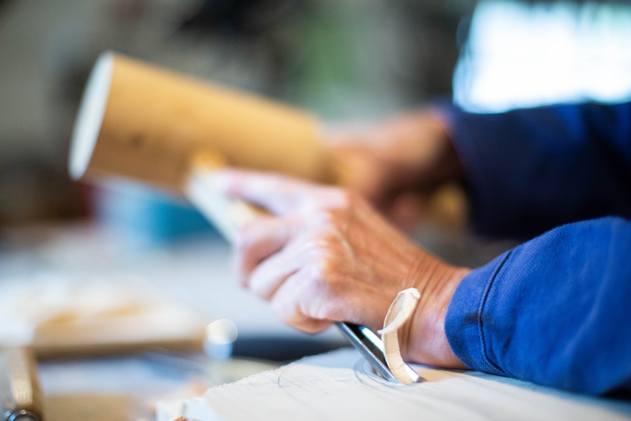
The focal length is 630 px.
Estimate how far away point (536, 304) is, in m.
0.42
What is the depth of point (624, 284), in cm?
38.4
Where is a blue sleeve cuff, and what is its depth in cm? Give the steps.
Pixel: (472, 317)
Endpoints: (467, 366), (479, 267)
Apparent size = √((479 − 467)² + (366 − 267)²) = 100 px
Actual size ≈ 7.3 cm
Depth = focal length × actual size / apparent size = 630 × 7.3 / 100 = 46.0 cm
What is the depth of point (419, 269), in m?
0.54
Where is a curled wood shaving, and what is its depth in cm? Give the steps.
Pixel: (391, 331)
Endpoints: (395, 377), (402, 290)
Apparent size = √((402 − 395)² + (377 − 290)²) = 87 px
Actual size ≈ 6.3 cm
Depth = focal length × actual size / apparent size = 630 × 6.3 / 87 = 45.6 cm
